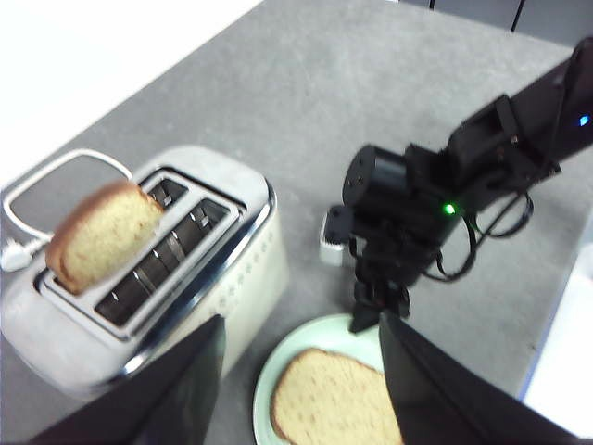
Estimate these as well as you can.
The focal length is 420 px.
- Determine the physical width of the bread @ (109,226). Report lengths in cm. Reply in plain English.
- The width of the bread @ (109,226) is 6.2 cm.
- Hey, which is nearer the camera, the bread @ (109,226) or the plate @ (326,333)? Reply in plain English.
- Looking at the bread @ (109,226) and the plate @ (326,333), what sits nearer the lens is the bread.
